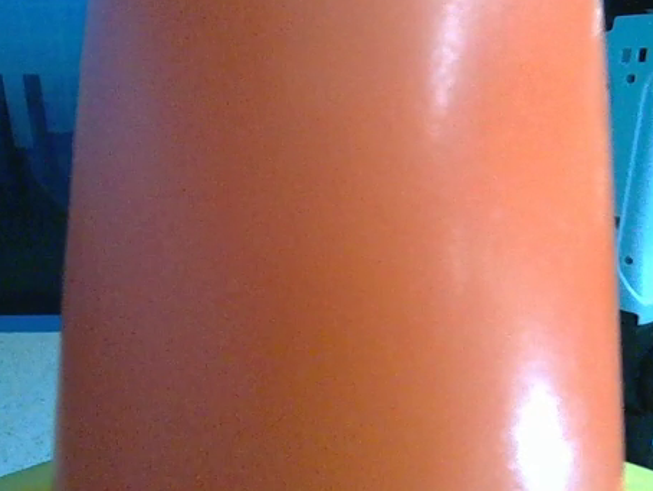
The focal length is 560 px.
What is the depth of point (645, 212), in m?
0.354
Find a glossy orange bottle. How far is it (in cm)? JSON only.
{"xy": [340, 385], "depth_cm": 4.4}
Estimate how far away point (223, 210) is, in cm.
4.5
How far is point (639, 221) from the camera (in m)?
0.356
